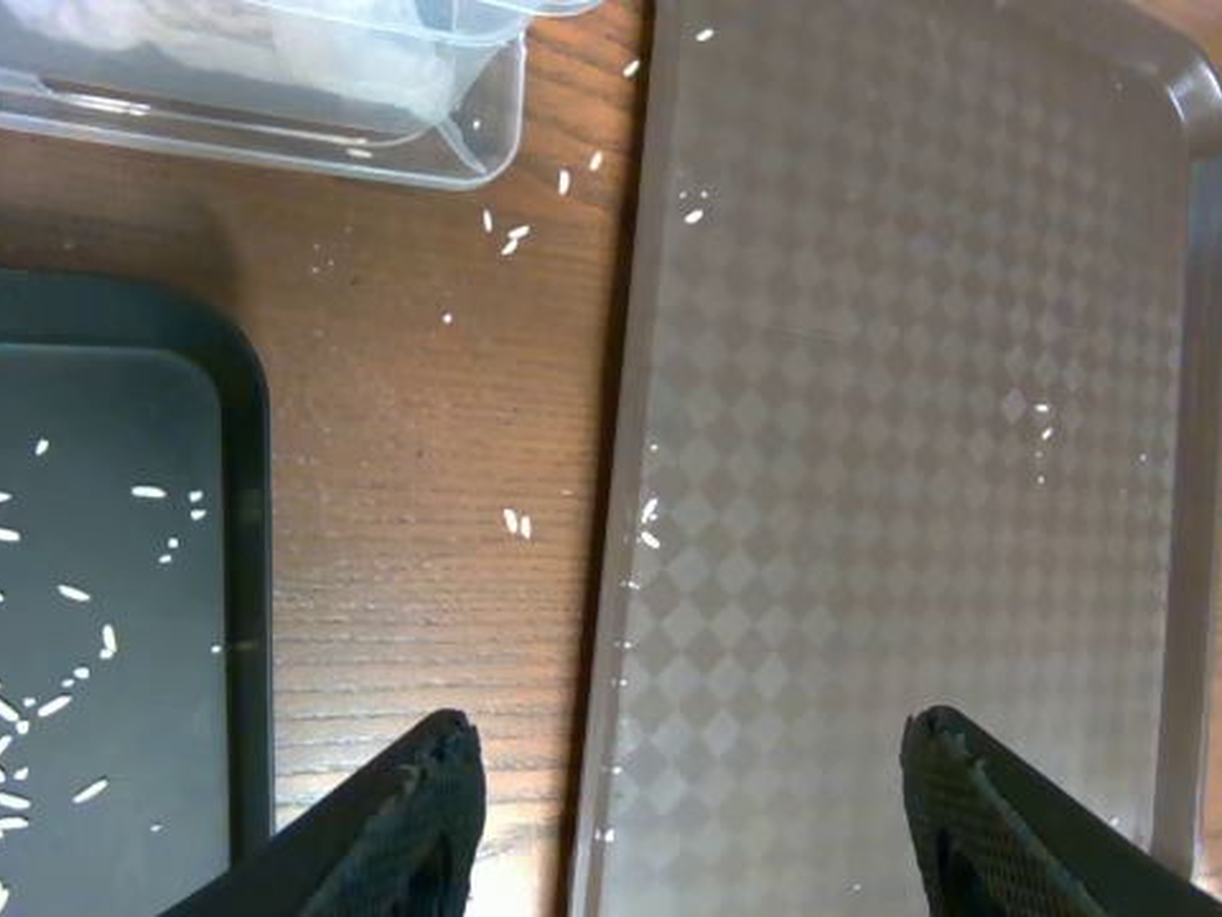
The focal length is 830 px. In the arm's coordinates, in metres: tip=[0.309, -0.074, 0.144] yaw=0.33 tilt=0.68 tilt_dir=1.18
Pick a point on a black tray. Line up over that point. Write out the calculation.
Black tray: pixel (87, 365)
Spot straight below the gripper: (418, 593)
Gap right in the image ≈ -0.078 m
Gap up in the image ≈ 0.057 m
Image right, in the arm's axes = (cos(yaw), sin(yaw)) = (cos(0.33), sin(0.33)) = (0.946, 0.324)
Image up, in the arm's axes = (-sin(yaw), cos(yaw)) = (-0.324, 0.946)
Move = gap right × image right + gap up × image up = -0.078 × (0.946, 0.324) + 0.057 × (-0.324, 0.946) = (-0.092, 0.029) m
New position = tip + move = (0.309, -0.074) + (-0.092, 0.029) = (0.217, -0.045) m
Length of the move = √((-0.092)² + 0.029²) = 0.096 m
Lined up already (within 0.02 m)? 0.096 ≥ 0.02, so no
